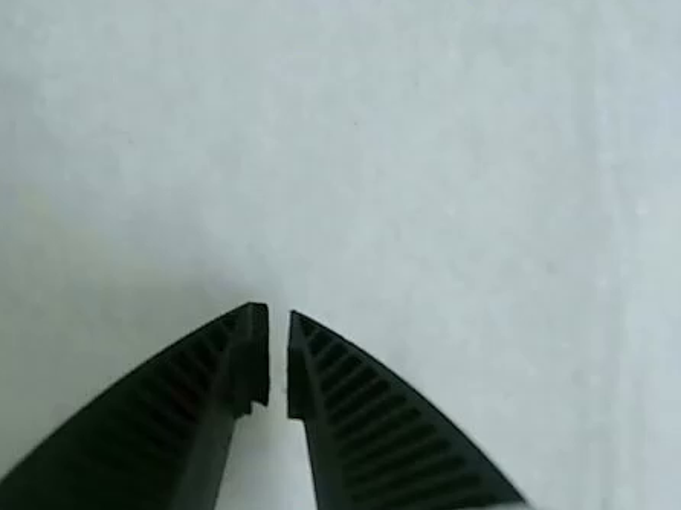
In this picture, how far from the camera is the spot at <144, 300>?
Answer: 6.0 inches.
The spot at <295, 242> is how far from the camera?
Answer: 6.2 inches.
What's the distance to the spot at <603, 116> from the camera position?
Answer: 6.6 inches.
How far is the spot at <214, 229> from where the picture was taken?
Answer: 6.1 inches.
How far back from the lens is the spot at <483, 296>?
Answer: 6.4 inches.
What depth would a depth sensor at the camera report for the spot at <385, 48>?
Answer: 6.3 inches.
